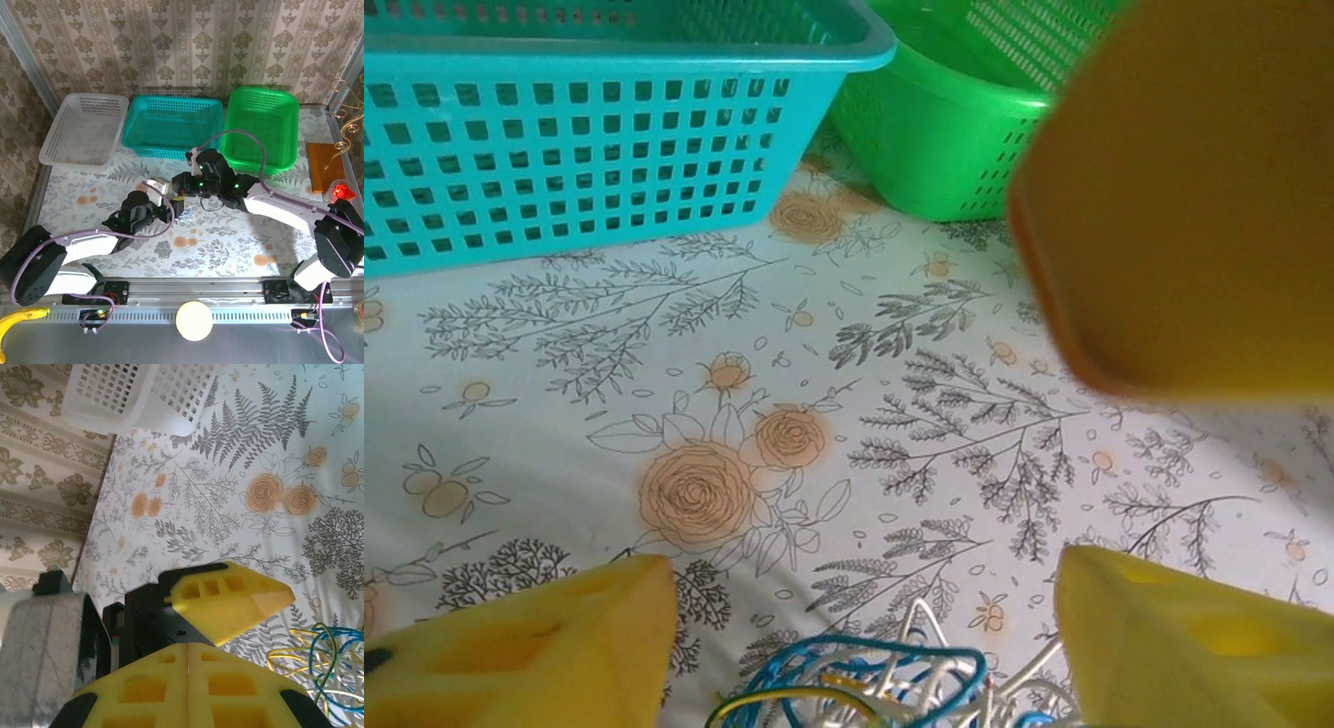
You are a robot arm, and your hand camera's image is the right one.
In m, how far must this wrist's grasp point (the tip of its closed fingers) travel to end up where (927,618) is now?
0.117

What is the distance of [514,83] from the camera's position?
0.185 meters

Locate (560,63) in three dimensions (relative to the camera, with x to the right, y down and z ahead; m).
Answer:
(-0.085, -0.087, 0.169)

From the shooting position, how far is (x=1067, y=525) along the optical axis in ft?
0.767

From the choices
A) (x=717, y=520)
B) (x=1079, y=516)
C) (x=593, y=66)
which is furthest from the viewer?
(x=1079, y=516)

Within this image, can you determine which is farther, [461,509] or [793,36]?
[793,36]

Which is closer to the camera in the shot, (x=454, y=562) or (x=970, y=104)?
(x=454, y=562)

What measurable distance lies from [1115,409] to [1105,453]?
0.096ft

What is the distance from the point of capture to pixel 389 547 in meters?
0.173

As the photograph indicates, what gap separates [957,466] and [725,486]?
0.304 feet

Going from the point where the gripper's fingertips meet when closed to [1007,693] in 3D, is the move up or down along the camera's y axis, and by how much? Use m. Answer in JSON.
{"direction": "down", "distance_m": 0.070}

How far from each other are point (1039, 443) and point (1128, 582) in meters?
0.187

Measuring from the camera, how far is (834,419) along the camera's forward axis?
241mm

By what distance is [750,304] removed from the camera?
271mm

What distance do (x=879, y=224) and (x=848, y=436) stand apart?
147 mm

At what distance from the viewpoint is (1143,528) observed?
0.241 meters

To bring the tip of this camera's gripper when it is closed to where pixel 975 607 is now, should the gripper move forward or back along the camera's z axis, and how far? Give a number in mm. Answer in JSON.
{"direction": "forward", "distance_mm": 110}

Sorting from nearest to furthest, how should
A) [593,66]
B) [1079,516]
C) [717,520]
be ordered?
[593,66] → [717,520] → [1079,516]

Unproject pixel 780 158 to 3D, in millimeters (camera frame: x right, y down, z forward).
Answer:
(-33, -92, 264)

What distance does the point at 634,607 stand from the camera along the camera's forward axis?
0.076 meters

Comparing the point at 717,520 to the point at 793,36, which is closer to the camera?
the point at 717,520

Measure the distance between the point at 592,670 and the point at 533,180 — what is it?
0.666 ft

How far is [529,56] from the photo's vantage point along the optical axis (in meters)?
0.165

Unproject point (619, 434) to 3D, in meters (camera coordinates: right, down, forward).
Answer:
(-0.085, 0.025, 0.214)

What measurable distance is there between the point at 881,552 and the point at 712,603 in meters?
0.060

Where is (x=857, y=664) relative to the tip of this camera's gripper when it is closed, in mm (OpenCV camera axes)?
(-1, 55, 81)

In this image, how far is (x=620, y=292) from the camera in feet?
0.844
